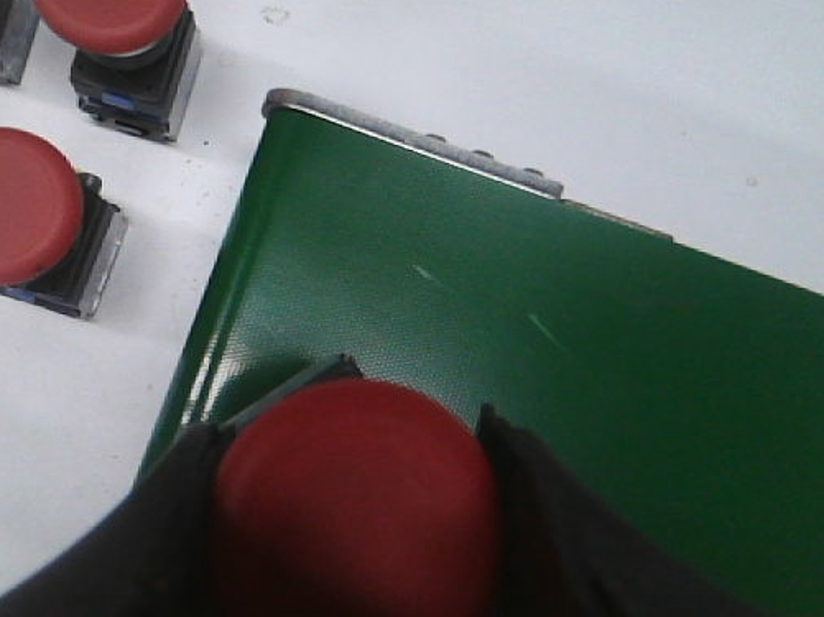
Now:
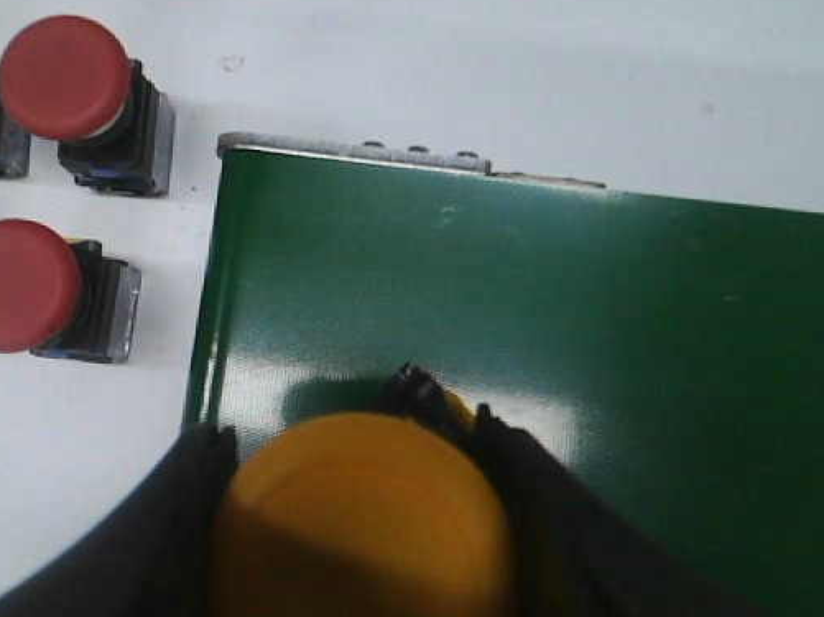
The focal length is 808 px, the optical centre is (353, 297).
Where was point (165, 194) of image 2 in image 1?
[172, 142]
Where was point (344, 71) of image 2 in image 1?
[393, 54]
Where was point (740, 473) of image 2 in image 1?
[755, 571]
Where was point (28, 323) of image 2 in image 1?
[13, 256]
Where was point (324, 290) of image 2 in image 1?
[355, 287]
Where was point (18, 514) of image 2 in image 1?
out of view
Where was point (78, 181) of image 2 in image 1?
[81, 104]
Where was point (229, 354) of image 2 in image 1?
[229, 339]
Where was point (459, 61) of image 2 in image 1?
[515, 72]
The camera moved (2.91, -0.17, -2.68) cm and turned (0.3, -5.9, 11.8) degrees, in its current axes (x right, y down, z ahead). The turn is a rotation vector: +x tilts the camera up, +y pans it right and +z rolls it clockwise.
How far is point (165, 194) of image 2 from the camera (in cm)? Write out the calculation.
Same point in image 1: (172, 142)
Lens distortion: small
Without the rotation = (172, 142) rotated by (-0.3, 5.9, -11.8) degrees = (231, 180)
Shift in x = 231 - 165 = 66 px
Pixels from centre = 231 - 353 = -122 px
Depth = (focal length * move right - pixels from centre * move ahead) / shift = (808 * 2.91 - (-122) * (-2.68)) / 66 = (2351.28 - 326.96) / 66 = 2024.32 / 66 = 30.7 cm
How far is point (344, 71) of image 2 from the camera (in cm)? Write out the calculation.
Same point in image 1: (393, 54)
Lens distortion: small
Without the rotation = (393, 54) rotated by (-0.3, 5.9, -11.8) degrees = (426, 45)
Shift in x = 426 - 344 = 82 px
Pixels from centre = 426 - 353 = 73 px
Depth = (focal length * move right - pixels from centre * move ahead) / shift = (808 * 2.91 - 73 * (-2.68)) / 82 = (2351.28 - (-195.64)) / 82 = 2546.92 / 82 = 31.1 cm
